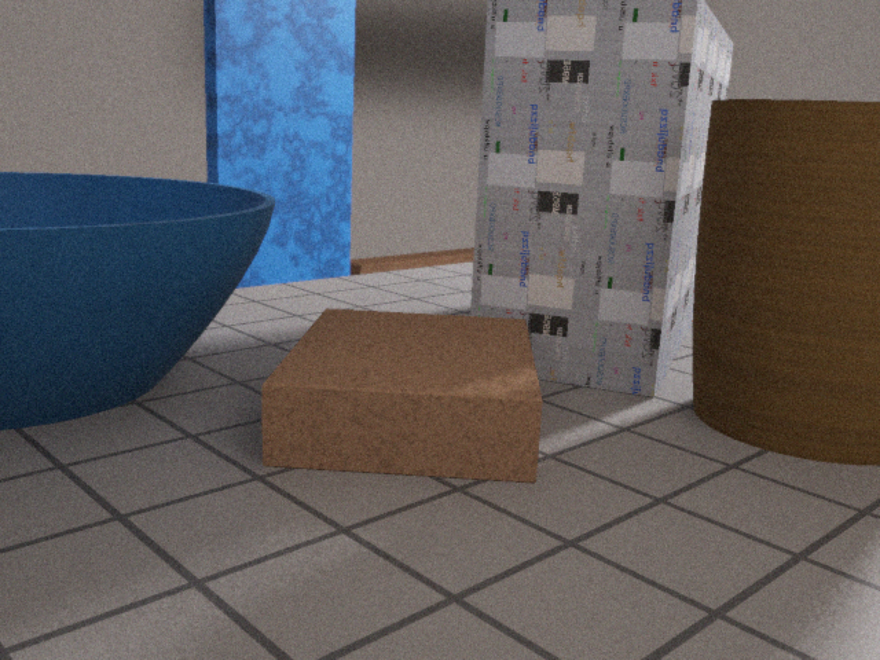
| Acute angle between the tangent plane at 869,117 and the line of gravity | 0° |
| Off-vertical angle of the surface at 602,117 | 0° |
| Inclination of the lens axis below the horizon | 14° |
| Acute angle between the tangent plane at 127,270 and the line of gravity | 24° |
